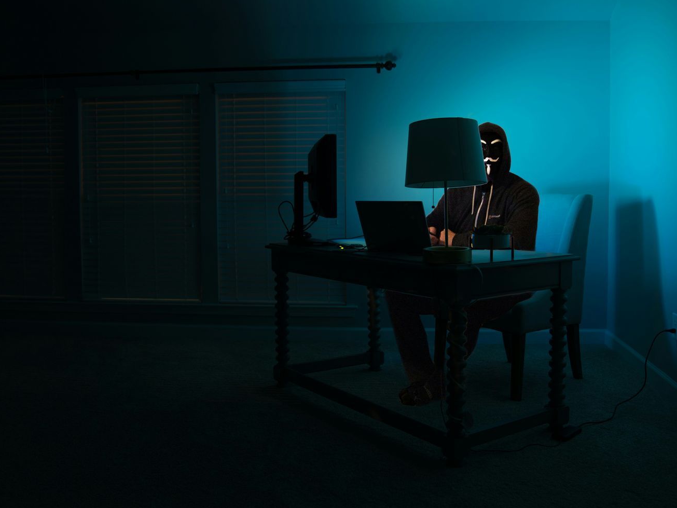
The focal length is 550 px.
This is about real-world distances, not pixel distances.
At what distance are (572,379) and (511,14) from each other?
2392 mm

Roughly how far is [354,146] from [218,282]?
1443 mm

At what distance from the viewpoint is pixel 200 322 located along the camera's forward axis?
425cm

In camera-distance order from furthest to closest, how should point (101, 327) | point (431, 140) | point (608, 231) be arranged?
1. point (101, 327)
2. point (608, 231)
3. point (431, 140)

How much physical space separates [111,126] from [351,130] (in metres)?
1.87

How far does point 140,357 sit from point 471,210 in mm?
2288

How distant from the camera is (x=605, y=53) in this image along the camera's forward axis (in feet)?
11.8

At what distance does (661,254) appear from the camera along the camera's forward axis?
271 centimetres

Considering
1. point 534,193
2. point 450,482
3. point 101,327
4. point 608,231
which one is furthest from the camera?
point 101,327

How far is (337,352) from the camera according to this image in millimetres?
3721

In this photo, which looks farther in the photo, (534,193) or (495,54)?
(495,54)

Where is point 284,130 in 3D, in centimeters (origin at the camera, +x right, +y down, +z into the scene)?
(-39, -91, 400)

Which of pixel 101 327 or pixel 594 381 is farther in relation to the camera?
pixel 101 327

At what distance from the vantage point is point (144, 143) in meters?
4.23

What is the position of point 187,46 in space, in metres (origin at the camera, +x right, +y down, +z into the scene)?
(-1.12, -1.54, 4.07)

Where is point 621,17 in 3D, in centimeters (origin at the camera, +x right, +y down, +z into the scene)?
(178, -149, 332)

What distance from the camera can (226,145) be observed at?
13.4ft

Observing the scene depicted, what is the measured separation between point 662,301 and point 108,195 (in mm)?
3819

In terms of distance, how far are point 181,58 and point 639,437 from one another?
3749 mm

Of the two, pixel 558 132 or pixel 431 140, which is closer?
pixel 431 140

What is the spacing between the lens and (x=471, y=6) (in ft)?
11.7

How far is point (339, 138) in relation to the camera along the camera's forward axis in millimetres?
3918

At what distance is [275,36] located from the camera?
155 inches
